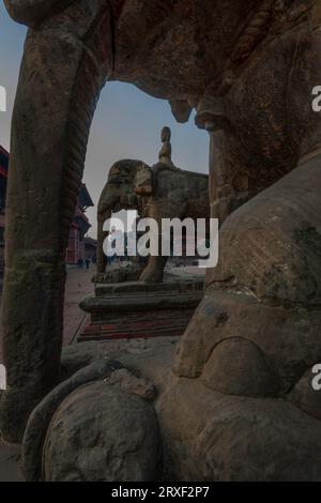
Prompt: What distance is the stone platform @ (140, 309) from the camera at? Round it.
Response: About 463 centimeters.

